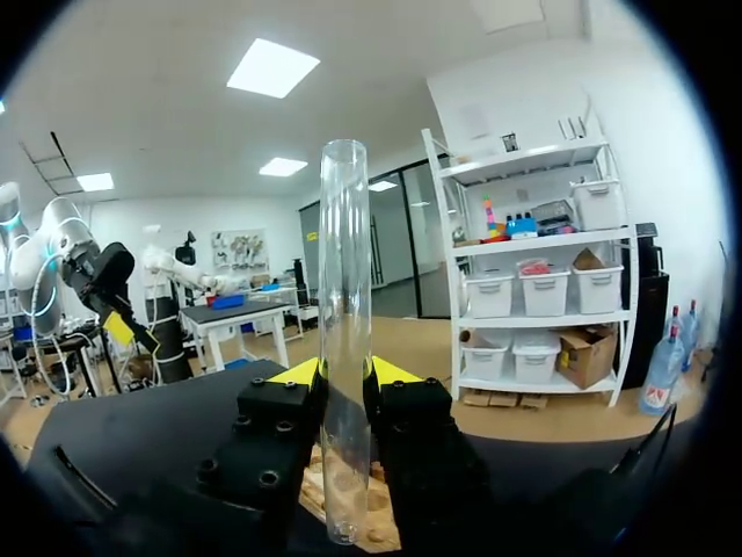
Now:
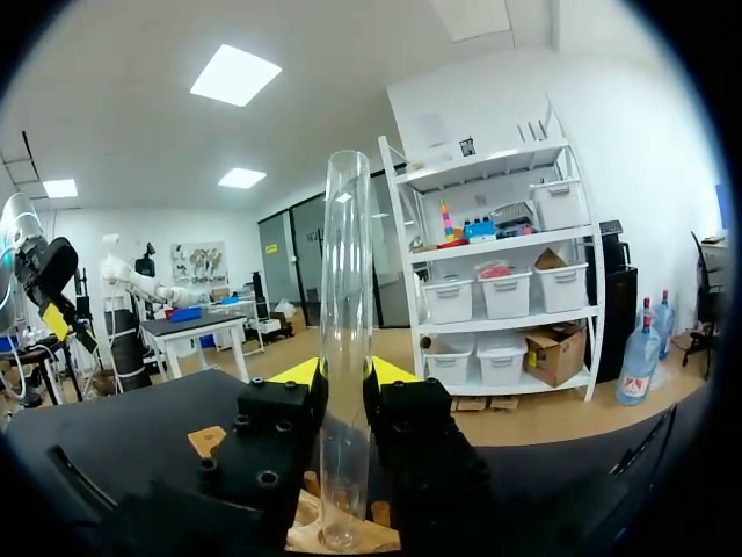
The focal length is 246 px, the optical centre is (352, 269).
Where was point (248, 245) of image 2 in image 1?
[290, 232]
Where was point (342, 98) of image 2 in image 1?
[381, 88]
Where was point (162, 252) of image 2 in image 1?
[203, 240]
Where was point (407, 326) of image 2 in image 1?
[448, 318]
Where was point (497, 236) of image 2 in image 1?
[539, 233]
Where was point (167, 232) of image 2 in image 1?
[207, 220]
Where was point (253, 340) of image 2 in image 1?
[292, 326]
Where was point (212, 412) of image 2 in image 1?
hidden
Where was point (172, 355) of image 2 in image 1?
[213, 340]
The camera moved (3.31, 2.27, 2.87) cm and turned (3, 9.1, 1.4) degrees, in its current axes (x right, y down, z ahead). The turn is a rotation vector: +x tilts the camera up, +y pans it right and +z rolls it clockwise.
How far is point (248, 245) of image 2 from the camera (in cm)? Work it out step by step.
Match in image 1: (290, 232)
Lens distortion: small
Corrected for the turn = (290, 232) rotated by (-3, -9.1, -1.4) degrees = (246, 246)
Shift in x = 246 - 248 = -2 px, too small to triangulate
Depth ≈ 485.6 cm
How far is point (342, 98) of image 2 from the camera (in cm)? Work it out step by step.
Match in image 1: (381, 88)
Lens distortion: too large to triangulate
Depth ≈ 207.6 cm
